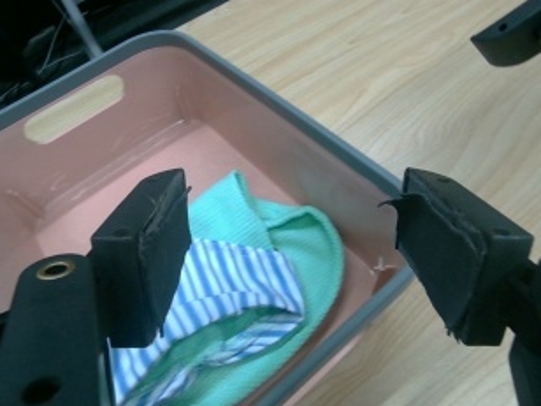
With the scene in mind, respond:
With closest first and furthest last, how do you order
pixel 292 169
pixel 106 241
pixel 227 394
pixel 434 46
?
pixel 106 241, pixel 227 394, pixel 292 169, pixel 434 46

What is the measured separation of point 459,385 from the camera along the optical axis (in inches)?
8.24

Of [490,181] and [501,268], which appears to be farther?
[490,181]

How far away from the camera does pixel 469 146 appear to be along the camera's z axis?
0.300 metres

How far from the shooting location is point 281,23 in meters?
0.435

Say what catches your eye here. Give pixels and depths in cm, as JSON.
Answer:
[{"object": "mint-green knitted cloth", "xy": [308, 246], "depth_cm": 25.7}]

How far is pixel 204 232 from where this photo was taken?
25.7 cm

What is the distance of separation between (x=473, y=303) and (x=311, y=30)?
0.402 metres

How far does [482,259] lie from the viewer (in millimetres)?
74

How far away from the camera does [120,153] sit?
0.335 metres

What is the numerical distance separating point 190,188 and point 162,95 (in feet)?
0.287

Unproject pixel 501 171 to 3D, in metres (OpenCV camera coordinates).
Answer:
(0.172, -0.024, 0.284)

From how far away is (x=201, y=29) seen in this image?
45.4 cm

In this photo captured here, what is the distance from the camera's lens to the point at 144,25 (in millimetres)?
1725

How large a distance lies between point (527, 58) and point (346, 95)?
8.13 inches

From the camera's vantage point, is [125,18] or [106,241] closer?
[106,241]

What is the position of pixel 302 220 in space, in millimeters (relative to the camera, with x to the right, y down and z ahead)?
(22, 12, 261)

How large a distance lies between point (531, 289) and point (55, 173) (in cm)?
32.8
